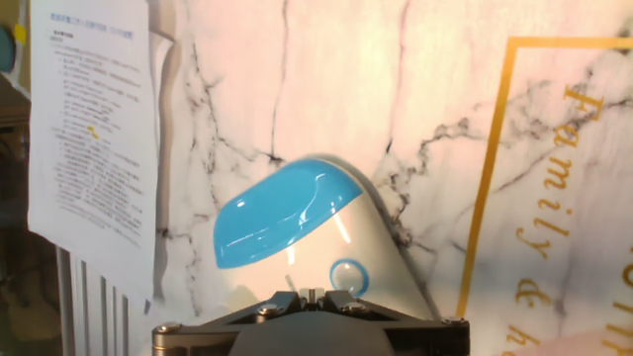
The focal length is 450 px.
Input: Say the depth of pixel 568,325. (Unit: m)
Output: 0.250 meters.
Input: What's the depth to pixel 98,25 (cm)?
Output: 42.0 centimeters.
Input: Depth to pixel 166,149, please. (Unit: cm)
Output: 40.8 centimeters.
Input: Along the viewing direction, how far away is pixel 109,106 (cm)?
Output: 43.7 centimeters.
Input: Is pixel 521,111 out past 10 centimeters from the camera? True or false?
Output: True.
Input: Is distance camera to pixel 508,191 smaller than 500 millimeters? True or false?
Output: True.
